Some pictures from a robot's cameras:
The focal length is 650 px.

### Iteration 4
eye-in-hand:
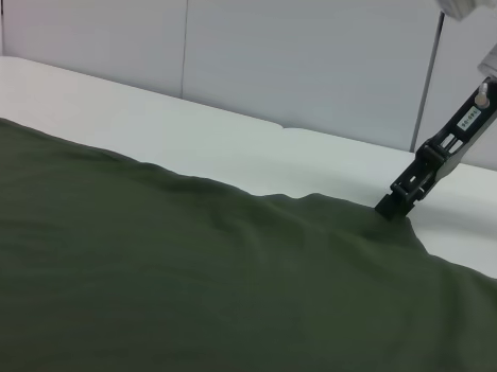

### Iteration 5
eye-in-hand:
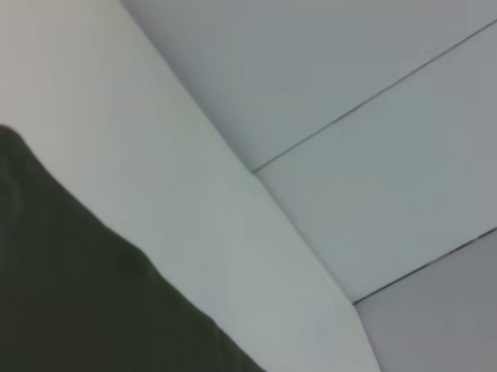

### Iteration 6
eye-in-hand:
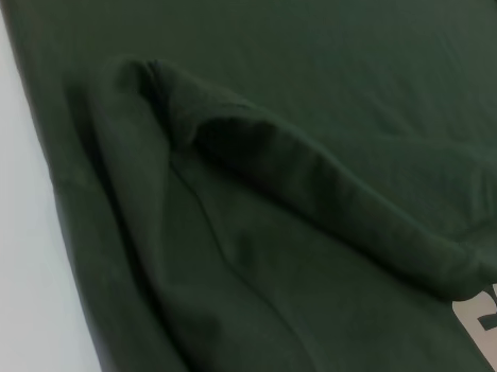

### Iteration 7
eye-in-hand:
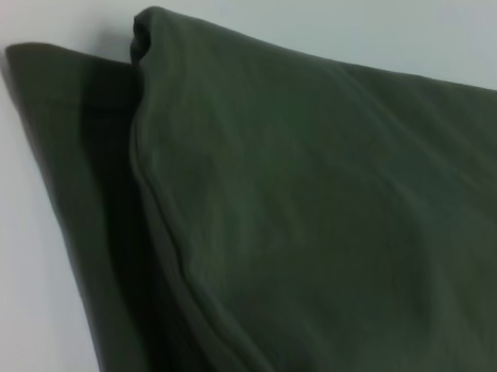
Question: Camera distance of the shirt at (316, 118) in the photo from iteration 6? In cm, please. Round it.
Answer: The distance from the camera to the shirt at (316, 118) in the photo from iteration 6 is 34 centimeters.

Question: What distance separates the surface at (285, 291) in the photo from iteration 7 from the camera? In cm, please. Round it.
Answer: The distance from the camera to the surface at (285, 291) in the photo from iteration 7 is 22 centimeters.

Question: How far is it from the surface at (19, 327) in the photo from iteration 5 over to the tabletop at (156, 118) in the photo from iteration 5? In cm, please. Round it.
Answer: distance from the surface at (19, 327) in the photo from iteration 5 to the tabletop at (156, 118) in the photo from iteration 5 is roughly 43 centimeters

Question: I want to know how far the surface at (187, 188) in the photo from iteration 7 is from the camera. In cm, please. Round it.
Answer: The surface at (187, 188) in the photo from iteration 7 sits 22 centimeters from the camera.

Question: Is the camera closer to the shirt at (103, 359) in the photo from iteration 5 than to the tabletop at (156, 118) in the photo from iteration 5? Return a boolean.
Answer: true

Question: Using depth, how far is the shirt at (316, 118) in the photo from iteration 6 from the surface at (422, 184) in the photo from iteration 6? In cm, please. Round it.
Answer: The vector from the shirt at (316, 118) in the photo from iteration 6 to the surface at (422, 184) in the photo from iteration 6 has a length of 7 centimeters.

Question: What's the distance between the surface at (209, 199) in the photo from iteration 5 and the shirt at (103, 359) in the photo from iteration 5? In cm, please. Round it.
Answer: Between the surface at (209, 199) in the photo from iteration 5 and the shirt at (103, 359) in the photo from iteration 5, the distance is 38 centimeters.

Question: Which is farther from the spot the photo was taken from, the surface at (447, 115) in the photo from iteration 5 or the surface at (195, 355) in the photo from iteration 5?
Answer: Between the surface at (447, 115) in the photo from iteration 5 and the surface at (195, 355) in the photo from iteration 5, the one lying at greater depth is the surface at (447, 115) in the photo from iteration 5.

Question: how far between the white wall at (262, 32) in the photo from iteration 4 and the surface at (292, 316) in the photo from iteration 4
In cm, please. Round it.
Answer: Going straight from the white wall at (262, 32) in the photo from iteration 4 to the surface at (292, 316) in the photo from iteration 4 covers 56 centimeters.

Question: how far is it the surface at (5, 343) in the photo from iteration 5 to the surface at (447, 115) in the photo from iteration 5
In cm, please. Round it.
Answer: Straight-line distance, the surface at (5, 343) in the photo from iteration 5 to the surface at (447, 115) in the photo from iteration 5: 85 centimeters.

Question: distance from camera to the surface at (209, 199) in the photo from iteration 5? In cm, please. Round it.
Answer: Seen from the camera, the surface at (209, 199) in the photo from iteration 5 lies at a depth of 71 centimeters.

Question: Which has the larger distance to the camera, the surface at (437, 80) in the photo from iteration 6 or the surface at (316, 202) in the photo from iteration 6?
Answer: Ranking the surface at (437, 80) in the photo from iteration 6 and the surface at (316, 202) in the photo from iteration 6 by depth, the farther comes out as the surface at (437, 80) in the photo from iteration 6.

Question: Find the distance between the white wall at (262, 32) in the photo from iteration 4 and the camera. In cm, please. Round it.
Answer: The white wall at (262, 32) in the photo from iteration 4 sits 91 centimeters from the camera.

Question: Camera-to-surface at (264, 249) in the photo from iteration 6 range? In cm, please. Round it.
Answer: The distance between the camera and the surface at (264, 249) in the photo from iteration 6 comes out to 26 centimeters.

